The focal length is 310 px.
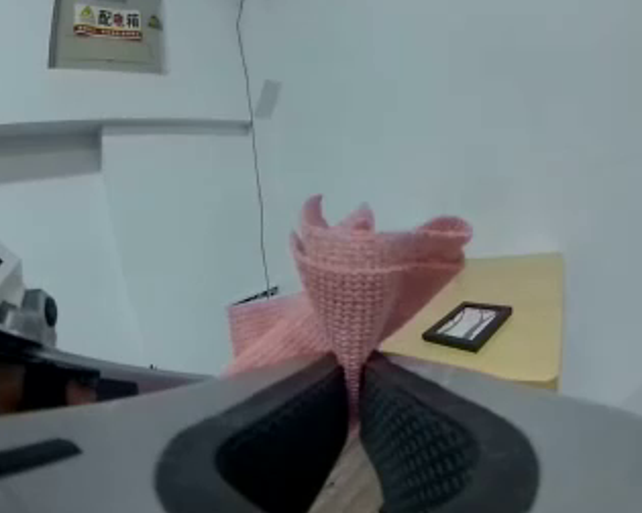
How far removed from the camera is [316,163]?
127.1cm

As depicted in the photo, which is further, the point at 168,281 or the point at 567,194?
the point at 168,281

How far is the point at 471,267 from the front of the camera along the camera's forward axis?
85.9 centimetres

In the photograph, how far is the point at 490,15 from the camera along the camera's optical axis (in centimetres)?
65.8

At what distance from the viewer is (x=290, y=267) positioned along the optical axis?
147.3 cm

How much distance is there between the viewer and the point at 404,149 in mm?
989

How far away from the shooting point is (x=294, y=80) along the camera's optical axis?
123.8cm

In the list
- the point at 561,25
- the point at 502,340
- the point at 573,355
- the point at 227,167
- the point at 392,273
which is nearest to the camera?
the point at 392,273

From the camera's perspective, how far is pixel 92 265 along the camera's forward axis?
0.997 meters

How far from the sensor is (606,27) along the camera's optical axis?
0.463 meters

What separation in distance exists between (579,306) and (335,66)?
1.221 m

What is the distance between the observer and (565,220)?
2.330ft

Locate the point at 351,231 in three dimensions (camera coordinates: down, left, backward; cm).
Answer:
(-0.8, -1.0, -9.7)

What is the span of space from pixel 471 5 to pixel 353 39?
18.42 inches

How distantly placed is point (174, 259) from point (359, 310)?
1219 mm

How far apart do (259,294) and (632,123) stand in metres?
1.493

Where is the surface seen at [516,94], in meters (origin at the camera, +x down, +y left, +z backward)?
(-0.452, -0.560, -0.695)

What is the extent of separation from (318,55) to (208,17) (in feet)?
2.001

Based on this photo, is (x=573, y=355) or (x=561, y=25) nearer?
(x=561, y=25)

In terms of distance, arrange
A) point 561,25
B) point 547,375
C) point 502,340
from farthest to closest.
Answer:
1. point 561,25
2. point 502,340
3. point 547,375

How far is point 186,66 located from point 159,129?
0.310 metres

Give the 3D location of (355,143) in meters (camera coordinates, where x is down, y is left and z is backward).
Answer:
(-0.432, -0.130, -1.115)

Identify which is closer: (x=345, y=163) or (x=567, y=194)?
(x=567, y=194)
